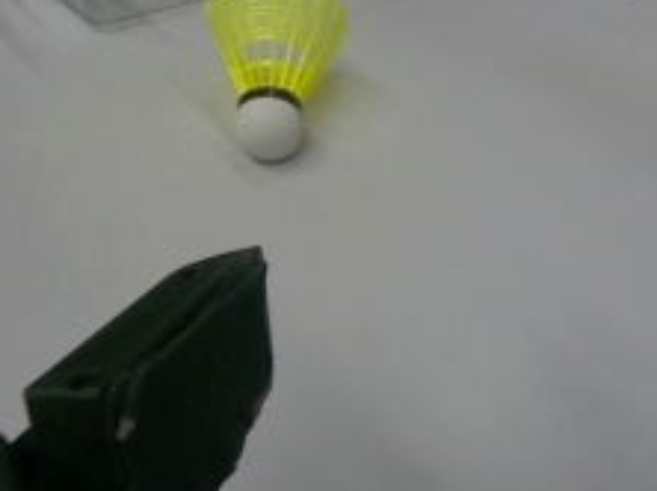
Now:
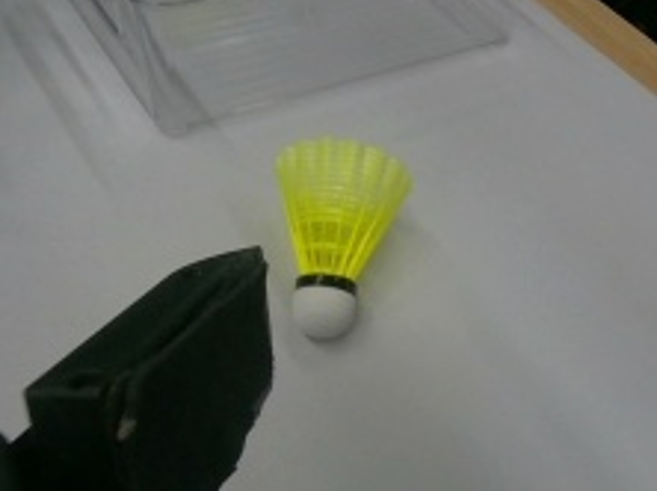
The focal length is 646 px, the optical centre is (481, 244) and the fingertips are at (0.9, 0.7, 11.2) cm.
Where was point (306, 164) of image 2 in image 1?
out of view
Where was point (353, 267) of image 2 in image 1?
[295, 84]
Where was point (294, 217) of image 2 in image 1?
[228, 48]
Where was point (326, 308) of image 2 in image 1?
[270, 117]
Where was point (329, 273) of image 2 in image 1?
[270, 86]
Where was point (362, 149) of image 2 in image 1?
out of view
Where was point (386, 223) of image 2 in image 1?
[324, 48]
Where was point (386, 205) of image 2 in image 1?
[320, 26]
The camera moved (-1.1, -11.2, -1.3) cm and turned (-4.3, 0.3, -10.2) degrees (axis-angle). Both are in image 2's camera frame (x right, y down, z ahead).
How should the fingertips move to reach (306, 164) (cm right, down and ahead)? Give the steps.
Match in image 1: out of view, so can't triangulate
Estimated depth ≈ 28.2 cm
Right of the camera = (x - centre x) * depth / focal length = (306 - 481) * 28.2 / 646 = -7.6 cm
Down from the camera = (y - centre y) * depth / focal length = (164 - 244) * 28.2 / 646 = -3.5 cm
From the fingertips = (right, down, depth) - fingertips = (-7.6, -3.5, 28.2) - (0.9, 0.7, 11.2) = (-8.5, -4.2, 17.0) cm
If I closed now, would that point be between the fingertips? no
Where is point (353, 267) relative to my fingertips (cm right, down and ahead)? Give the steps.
Match in image 1: (295, 84)
Lens distortion: small
With the camera's turn undone = (295, 84) rotated by (4.3, -0.3, 10.2) degrees = (323, 0)
Shift in y = 0 - 267 = -267 px
Pixels from centre = 0 - 244 = -244 px
Depth = (focal length * move down - pixels from centre * move ahead) / shift = (646 * (-11.2) - (-244) * (-1.3)) / (-267) = (-7235.2 - 317.2) / (-267) = -7552.4 / (-267) = 28.3 cm
Right of the camera = (x - centre x) * depth / focal length = (353 - 481) * 28.3 / 646 = -5.6 cm
Down from the camera = (y - centre y) * depth / focal length = (267 - 244) * 28.3 / 646 = 1.0 cm
From the fingertips = (right, down, depth) - fingertips = (-5.6, 1.0, 28.3) - (0.9, 0.7, 11.2) = (-6.5, 0.3, 17.1) cm
If I closed now, would that point be between the fingertips? no
